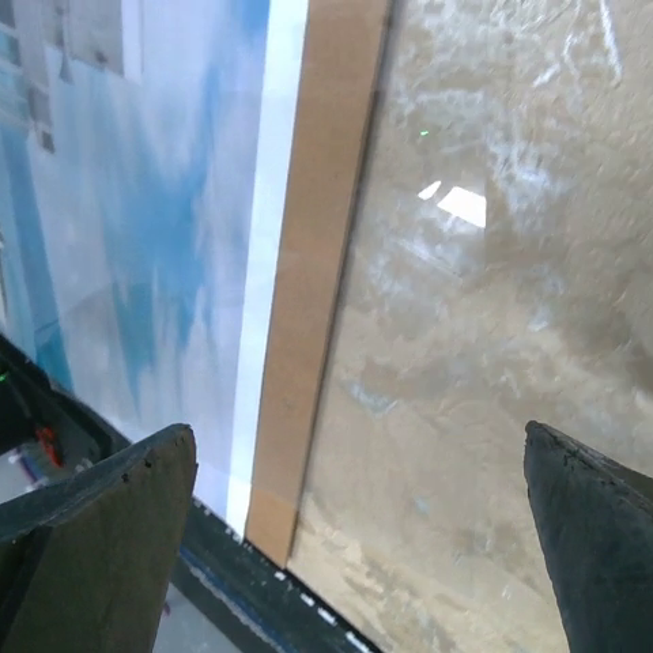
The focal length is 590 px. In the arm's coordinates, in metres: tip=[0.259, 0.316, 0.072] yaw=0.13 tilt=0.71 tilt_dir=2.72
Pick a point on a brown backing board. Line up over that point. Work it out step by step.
Brown backing board: pixel (299, 353)
Where the gripper would land: (461, 354)
Offset right in the picture ~ -0.068 m
Offset up in the picture ~ -0.020 m
Picture right, in the arm's axes = (cos(yaw), sin(yaw)) = (cos(0.13), sin(0.13)) = (0.992, 0.130)
Picture up, in the arm's axes = (-sin(yaw), cos(yaw)) = (-0.130, 0.992)
Move = offset right * picture right + offset up * picture up = -0.068 * (0.992, 0.130) + (-0.020) * (-0.130, 0.992) = (-0.065, -0.029) m
Goal = tip + move = (0.259, 0.316) + (-0.065, -0.029) = (0.194, 0.287) m
Length of the move = sqrt((-0.065)**2 + (-0.029)**2) = 0.071 m
Lined up before the move (within 0.02 m)? 0.071 >= 0.02, so no
